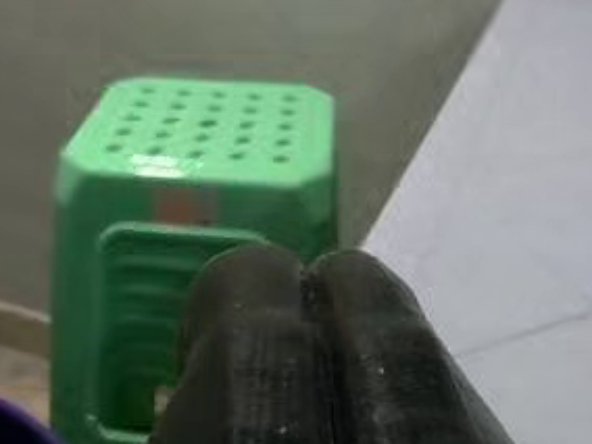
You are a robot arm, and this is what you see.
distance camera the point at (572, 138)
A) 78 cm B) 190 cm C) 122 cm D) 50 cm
D
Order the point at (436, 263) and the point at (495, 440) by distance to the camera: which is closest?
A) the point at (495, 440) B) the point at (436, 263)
A
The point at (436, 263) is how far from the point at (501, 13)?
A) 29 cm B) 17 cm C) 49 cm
C
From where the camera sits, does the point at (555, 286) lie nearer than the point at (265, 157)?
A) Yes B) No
A
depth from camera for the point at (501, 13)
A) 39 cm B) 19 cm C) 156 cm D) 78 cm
D
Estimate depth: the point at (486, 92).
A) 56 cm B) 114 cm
A
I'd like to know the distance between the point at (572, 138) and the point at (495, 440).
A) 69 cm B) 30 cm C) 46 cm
C
